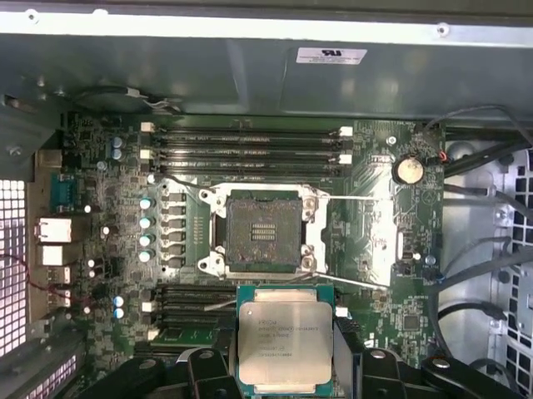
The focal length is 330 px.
**Question:** Would you mind estimating how wide the dark square socket is? Answer in a sentence.
**Answer:** The width of the dark square socket is 5.8 cm.

**Question:** Which one is less deep in the scene, the green motherboard or the cpu? Answer in a sentence.
**Answer:** Depth-wise, of the green motherboard and the cpu, the nearer is the cpu.

**Question:** Give the depth of the dark square socket relative to the camera. Answer in a sentence.
**Answer:** From the lens, the dark square socket is about 26.1 cm away.

